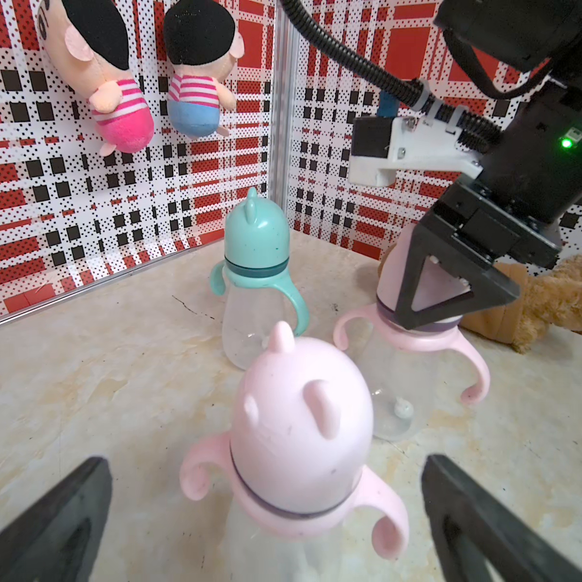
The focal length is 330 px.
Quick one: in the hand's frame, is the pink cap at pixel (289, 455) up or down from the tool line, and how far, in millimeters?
down: 28 millimeters
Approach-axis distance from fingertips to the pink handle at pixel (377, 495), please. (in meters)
0.04 meters
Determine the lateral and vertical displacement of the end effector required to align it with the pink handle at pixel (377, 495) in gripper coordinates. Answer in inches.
right: 2 inches, down: 3 inches
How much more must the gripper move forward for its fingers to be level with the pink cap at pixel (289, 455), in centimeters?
3 centimeters
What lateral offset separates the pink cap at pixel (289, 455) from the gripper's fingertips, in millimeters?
right: 10 millimeters
